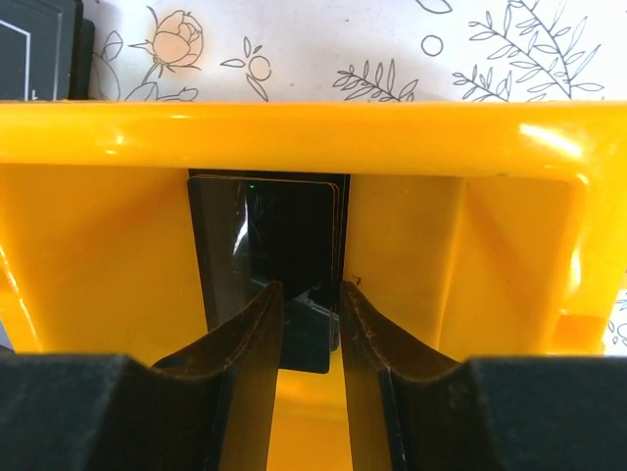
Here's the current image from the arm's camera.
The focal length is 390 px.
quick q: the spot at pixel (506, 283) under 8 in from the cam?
yes
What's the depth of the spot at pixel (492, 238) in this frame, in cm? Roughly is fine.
10 cm
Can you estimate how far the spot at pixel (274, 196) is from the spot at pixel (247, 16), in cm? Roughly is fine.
6 cm
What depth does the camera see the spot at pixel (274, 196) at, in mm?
136 mm
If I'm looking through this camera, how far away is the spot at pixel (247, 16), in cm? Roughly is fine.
12 cm
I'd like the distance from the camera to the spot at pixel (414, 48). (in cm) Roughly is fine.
12 cm
